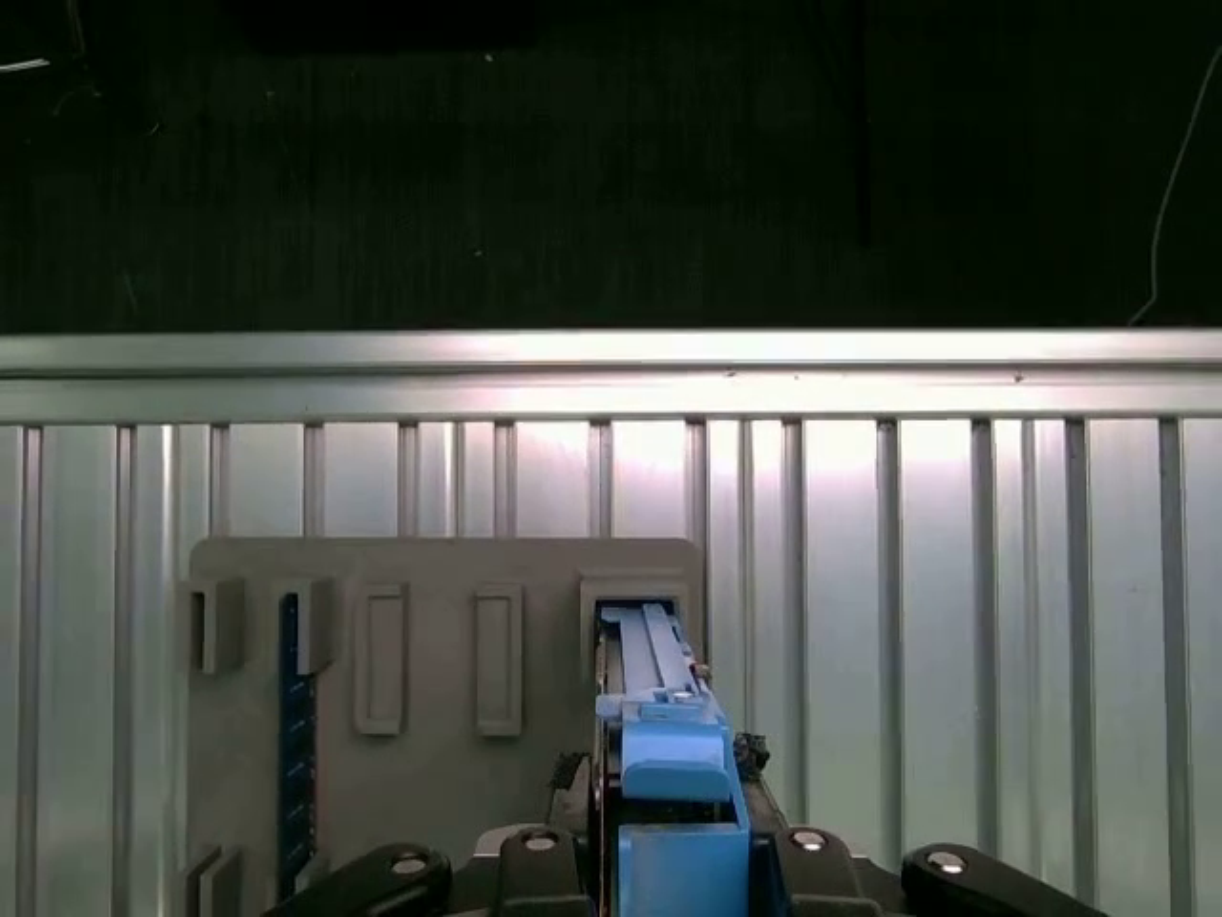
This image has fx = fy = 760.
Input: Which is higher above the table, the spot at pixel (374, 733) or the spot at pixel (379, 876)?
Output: The one that's higher is the spot at pixel (379, 876).
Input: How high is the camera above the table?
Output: The camera is 313 millimeters above the table.
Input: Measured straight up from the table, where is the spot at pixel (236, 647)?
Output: Measured up from the table, the spot at pixel (236, 647) is at 17 millimeters.
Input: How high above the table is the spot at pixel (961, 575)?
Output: The spot at pixel (961, 575) is 0 millimeters above the table.
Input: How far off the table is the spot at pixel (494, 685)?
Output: Measured up from the table, the spot at pixel (494, 685) is at 16 millimeters.
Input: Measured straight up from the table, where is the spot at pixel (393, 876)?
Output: The spot at pixel (393, 876) is 211 millimeters above the table.
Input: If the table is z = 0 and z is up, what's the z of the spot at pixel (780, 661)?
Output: Measured up from the table, the spot at pixel (780, 661) is at 0 millimeters.
